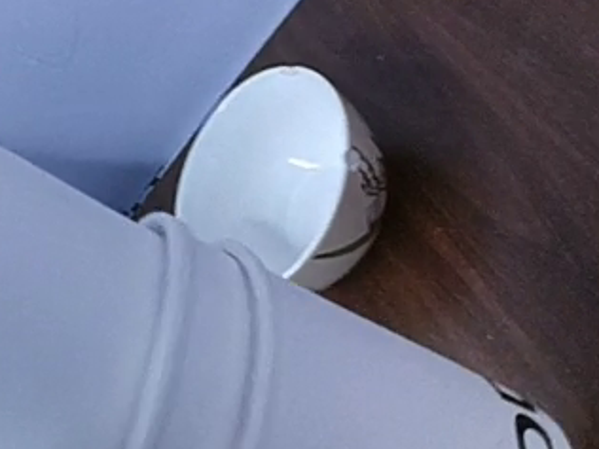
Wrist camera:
Question: Determine whether the surface at (326, 125) or the surface at (110, 201) is closer to the camera.
Answer: The surface at (326, 125).

Question: The surface at (110, 201) to the surface at (326, 125), how far?
Answer: 12.4 inches.

Question: What's the distance from my viewpoint to the surface at (463, 14)?
Answer: 12.8 inches.

Question: Q: distance between the surface at (529, 334) and the surface at (467, 410)?
Answer: 5.1 inches.

Question: Quick one: depth of the surface at (529, 334)?
Answer: 10.1 inches.

Question: Work out how far the surface at (431, 429) is from the camera's viewpoint.
Answer: 5.0 inches.

